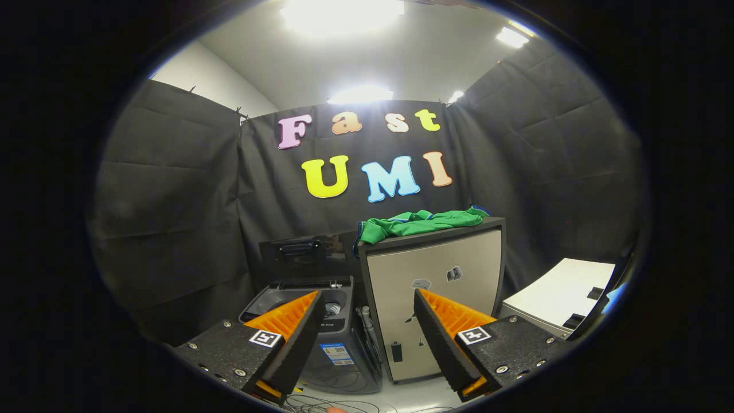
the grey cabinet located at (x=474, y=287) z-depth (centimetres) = 41
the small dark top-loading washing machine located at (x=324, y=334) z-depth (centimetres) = 36
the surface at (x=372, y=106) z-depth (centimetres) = 134
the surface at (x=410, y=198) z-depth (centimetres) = 126
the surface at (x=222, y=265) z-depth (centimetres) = 77
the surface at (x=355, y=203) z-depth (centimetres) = 125
